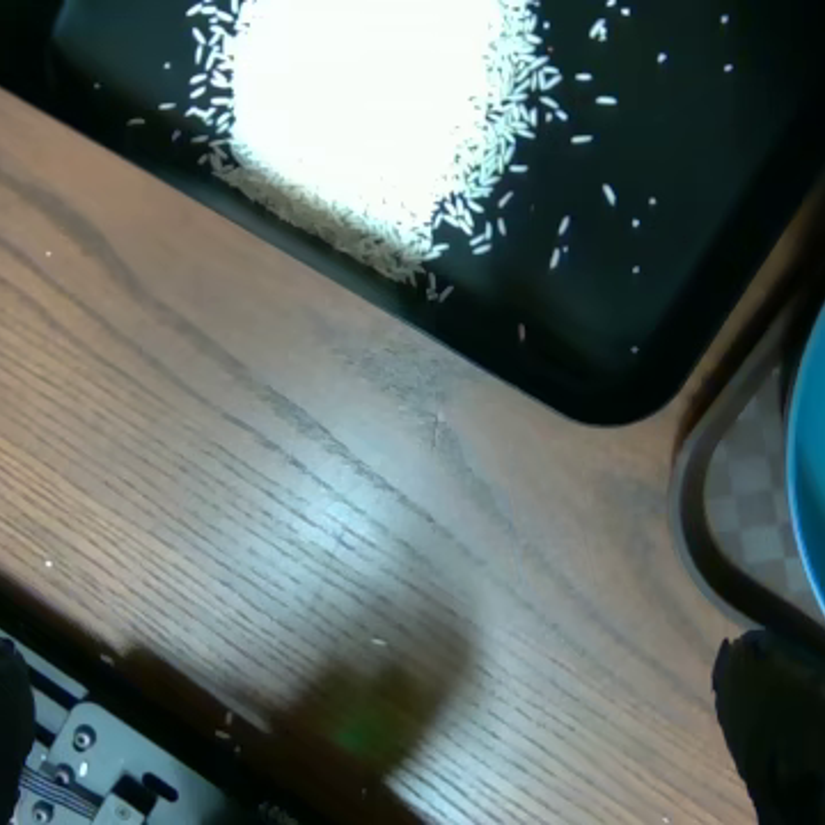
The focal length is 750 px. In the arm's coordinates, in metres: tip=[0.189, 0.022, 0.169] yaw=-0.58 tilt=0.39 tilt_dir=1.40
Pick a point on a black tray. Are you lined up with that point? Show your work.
Black tray: pixel (716, 138)
Where the gripper would land: (446, 459)
Error right in the image ≈ 0.086 m
Error up in the image ≈ 0.110 m
Image right, in the arm's axes = (cos(yaw), sin(yaw)) = (cos(-0.58), sin(-0.58)) = (0.836, -0.548)
Image up, in the arm's axes = (-sin(yaw), cos(yaw)) = (0.548, 0.836)
Move = error right · image right + error up · image up = 0.086 · (0.836, -0.548) + 0.110 · (0.548, 0.836) = (0.132, 0.045) m
Target = tip + move = (0.189, 0.022) + (0.132, 0.045) = (0.321, 0.067) m
Length of the move = √(0.132² + 0.045²) = 0.139 m
Lined up (within 0.02 m)? 0.139 ≥ 0.02, so no
